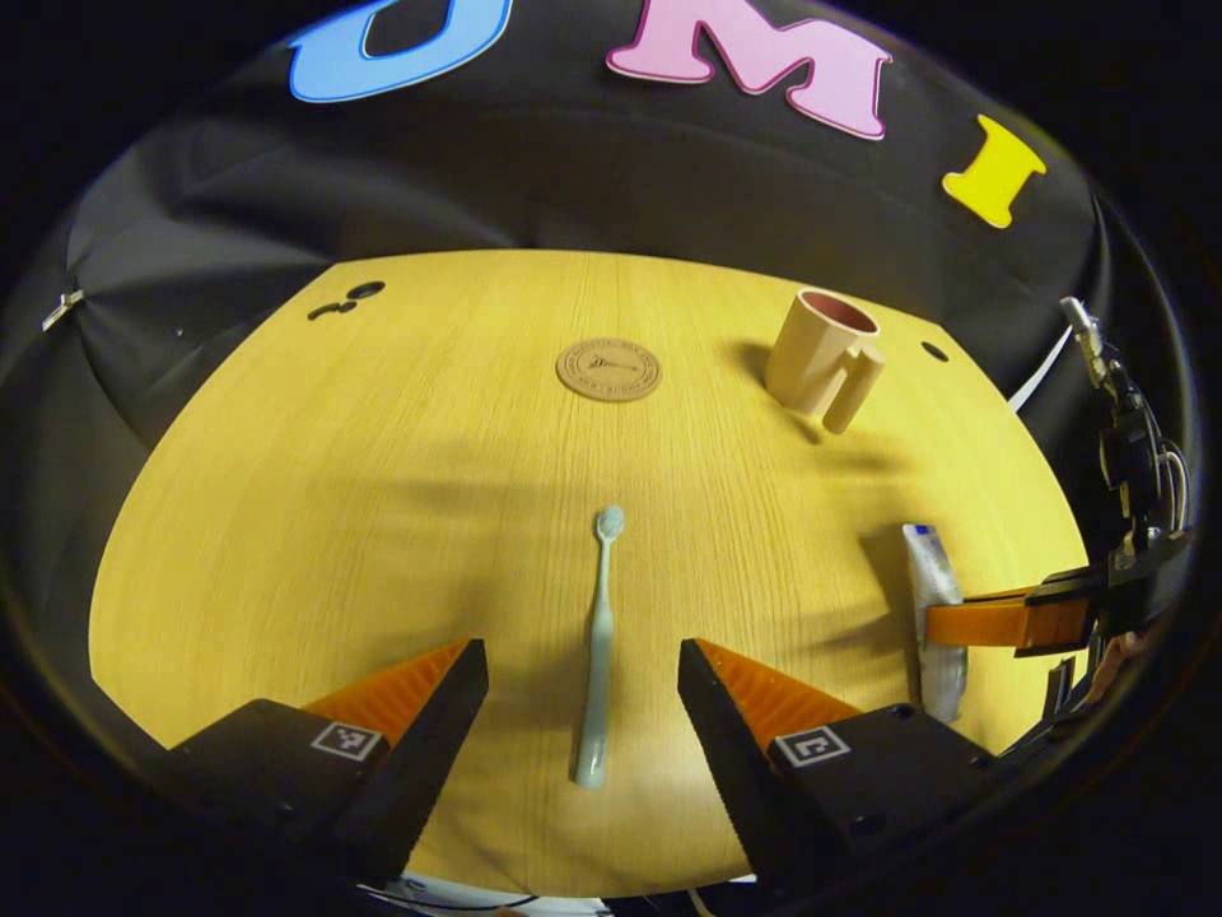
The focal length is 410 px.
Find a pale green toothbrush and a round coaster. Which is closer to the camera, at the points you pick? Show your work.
Pale green toothbrush: pixel (596, 650), depth ≈ 18.5 cm
Round coaster: pixel (609, 369), depth ≈ 34.4 cm
Depths: 18.5 < 34.4
Closer: pale green toothbrush
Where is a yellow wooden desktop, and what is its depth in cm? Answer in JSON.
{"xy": [387, 484], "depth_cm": 24.5}
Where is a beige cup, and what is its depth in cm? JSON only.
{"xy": [817, 359], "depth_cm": 27.9}
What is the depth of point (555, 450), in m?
0.278
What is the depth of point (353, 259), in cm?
50.5
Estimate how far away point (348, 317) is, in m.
0.388
